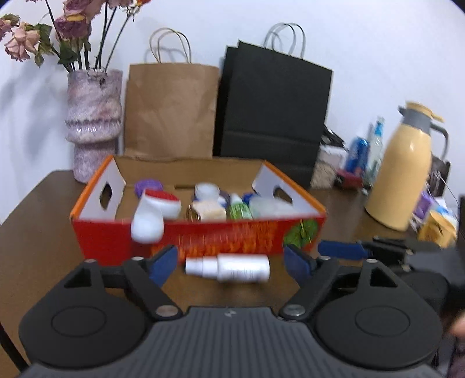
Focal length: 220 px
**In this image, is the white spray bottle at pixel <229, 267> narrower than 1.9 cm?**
no

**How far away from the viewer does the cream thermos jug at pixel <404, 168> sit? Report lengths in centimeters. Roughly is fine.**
about 38 cm

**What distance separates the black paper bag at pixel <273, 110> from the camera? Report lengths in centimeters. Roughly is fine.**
about 44 cm

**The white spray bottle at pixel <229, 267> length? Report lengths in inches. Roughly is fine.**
about 4 in

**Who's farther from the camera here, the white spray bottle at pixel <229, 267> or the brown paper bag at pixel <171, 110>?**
the brown paper bag

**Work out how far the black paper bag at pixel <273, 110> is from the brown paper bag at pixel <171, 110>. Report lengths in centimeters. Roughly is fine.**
about 22 cm

